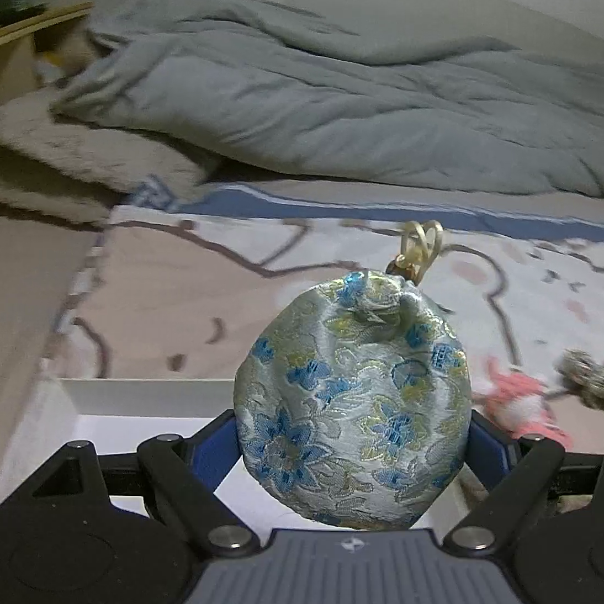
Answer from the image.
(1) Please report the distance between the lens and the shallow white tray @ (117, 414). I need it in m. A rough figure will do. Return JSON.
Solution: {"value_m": 0.32}
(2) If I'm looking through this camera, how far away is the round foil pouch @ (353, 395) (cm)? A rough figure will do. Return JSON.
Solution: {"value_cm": 13}
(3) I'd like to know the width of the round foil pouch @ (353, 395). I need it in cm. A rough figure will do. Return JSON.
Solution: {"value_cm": 8}
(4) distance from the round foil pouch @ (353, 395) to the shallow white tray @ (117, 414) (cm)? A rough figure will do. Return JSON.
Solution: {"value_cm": 29}
